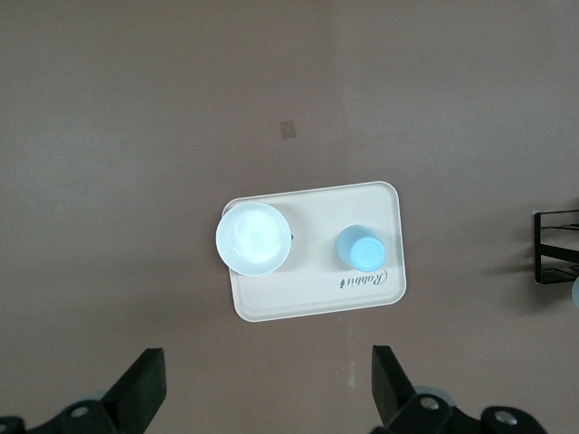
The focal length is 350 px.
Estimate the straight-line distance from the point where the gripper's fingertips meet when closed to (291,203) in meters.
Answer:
0.452

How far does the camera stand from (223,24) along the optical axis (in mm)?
578

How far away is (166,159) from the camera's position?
0.595 m

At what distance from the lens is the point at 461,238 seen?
0.625 m

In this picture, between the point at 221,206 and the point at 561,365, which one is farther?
the point at 561,365

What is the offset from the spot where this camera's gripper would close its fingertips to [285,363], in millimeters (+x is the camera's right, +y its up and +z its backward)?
(-2, -195, -469)

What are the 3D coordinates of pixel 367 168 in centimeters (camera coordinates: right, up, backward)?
(13.1, 9.1, -60.8)

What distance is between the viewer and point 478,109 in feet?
1.984

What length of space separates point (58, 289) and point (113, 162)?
24.5 centimetres

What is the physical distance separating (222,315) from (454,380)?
0.446 metres

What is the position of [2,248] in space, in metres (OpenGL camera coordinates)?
(-0.499, -0.047, -0.598)

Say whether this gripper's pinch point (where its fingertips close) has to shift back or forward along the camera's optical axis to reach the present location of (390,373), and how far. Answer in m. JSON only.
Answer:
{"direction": "back", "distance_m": 0.041}

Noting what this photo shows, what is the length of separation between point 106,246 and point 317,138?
40.9cm

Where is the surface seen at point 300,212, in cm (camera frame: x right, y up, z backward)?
(1.5, 1.6, -60.9)

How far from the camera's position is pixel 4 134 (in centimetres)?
58.2

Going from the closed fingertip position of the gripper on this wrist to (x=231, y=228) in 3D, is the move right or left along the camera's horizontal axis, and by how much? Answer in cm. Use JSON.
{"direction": "left", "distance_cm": 9.0}

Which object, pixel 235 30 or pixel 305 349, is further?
pixel 305 349

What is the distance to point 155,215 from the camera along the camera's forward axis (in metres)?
0.602

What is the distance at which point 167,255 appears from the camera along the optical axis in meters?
0.609

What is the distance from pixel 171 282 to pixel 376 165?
0.413 meters

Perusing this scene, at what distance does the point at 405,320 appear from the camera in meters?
0.634

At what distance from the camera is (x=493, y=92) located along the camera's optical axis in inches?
23.74

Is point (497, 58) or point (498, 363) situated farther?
point (498, 363)

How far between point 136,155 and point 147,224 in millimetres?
120

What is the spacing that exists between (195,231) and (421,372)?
483 millimetres
